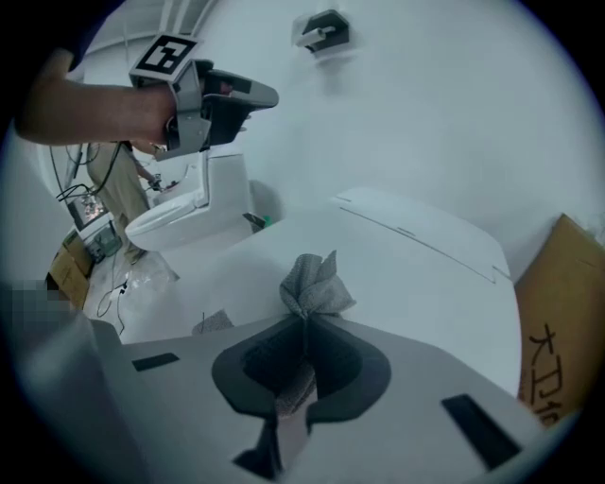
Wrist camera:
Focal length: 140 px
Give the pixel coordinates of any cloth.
(313,281)
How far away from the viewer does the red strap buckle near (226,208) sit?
I can't answer that: there isn't a red strap buckle in the photo.
